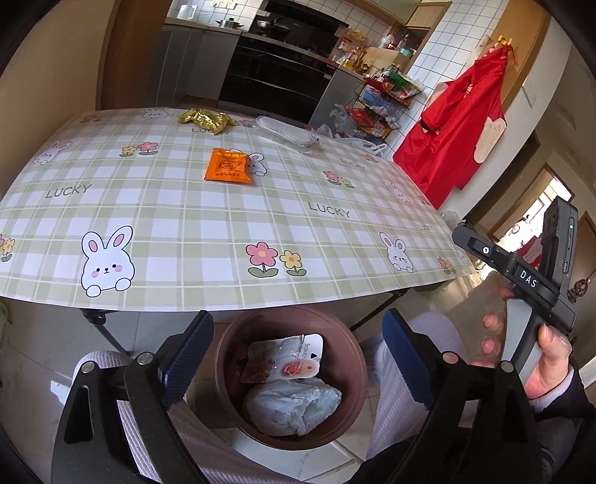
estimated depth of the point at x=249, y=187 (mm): 372
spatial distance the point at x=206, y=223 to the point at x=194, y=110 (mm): 388
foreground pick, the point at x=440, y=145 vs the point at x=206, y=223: point at x=206, y=223
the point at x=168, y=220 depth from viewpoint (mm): 265
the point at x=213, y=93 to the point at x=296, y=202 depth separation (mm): 1269
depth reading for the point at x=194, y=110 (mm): 466
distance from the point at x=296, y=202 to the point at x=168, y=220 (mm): 217
